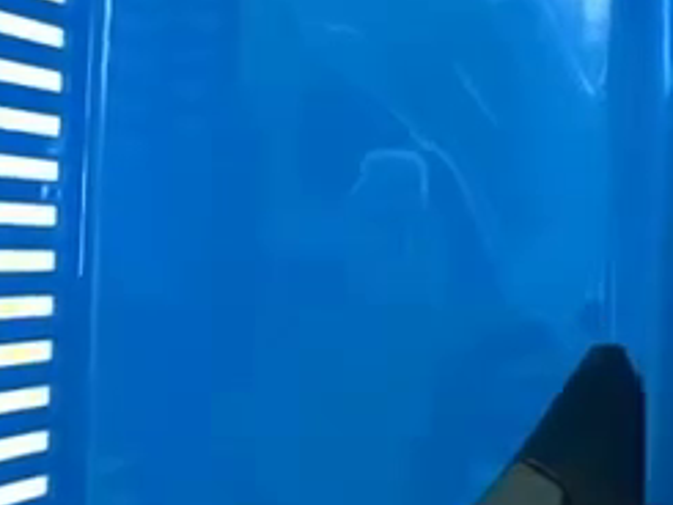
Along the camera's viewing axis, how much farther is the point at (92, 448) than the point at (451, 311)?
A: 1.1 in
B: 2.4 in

A: 1.1 in

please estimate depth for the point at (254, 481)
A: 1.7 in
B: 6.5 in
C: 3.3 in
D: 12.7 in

B: 6.5 in

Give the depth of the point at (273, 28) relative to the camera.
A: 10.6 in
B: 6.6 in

B: 6.6 in

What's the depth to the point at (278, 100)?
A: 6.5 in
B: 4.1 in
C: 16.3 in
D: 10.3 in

A: 6.5 in

